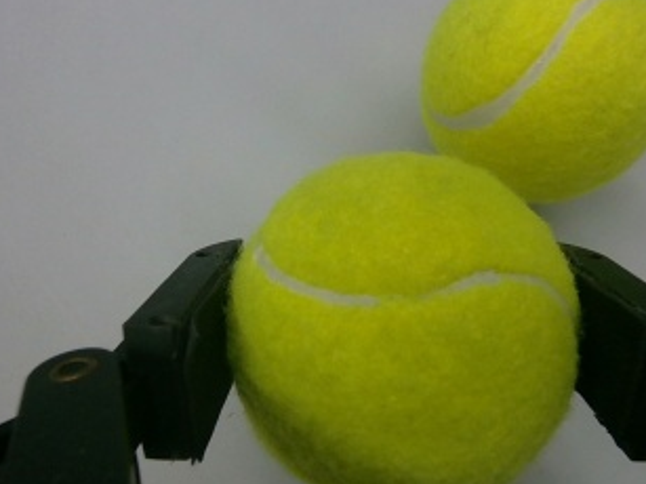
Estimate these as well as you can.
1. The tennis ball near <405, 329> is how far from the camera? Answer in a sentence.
The camera's distance to the tennis ball near <405, 329> comes out to 6.1 cm.
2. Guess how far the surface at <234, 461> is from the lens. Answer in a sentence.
The surface at <234, 461> sits 13.9 cm from the camera.
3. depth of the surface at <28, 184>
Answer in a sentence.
The estimated depth of the surface at <28, 184> from the camera is 17.6 cm.
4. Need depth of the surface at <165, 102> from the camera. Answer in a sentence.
The z-distance from the camera to the surface at <165, 102> is 17.9 cm.
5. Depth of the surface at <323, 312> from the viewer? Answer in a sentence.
From the viewpoint of this photo, the surface at <323, 312> is 6.4 cm away.
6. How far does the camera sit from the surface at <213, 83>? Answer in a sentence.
In this image, the depth of the surface at <213, 83> is roughly 17.9 cm.
